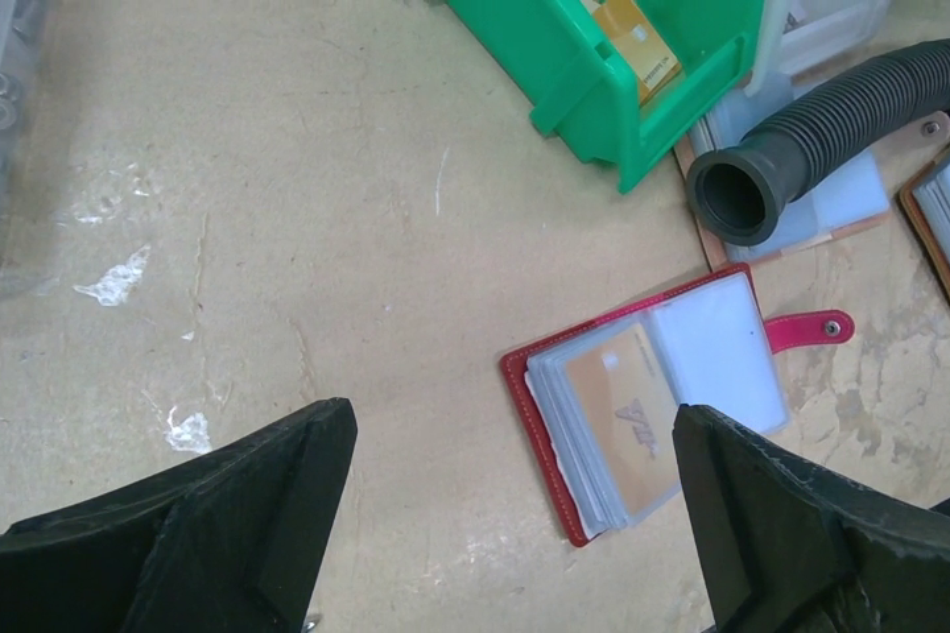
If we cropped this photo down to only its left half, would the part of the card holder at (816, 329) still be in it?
no
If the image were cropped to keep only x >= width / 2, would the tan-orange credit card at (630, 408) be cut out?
no
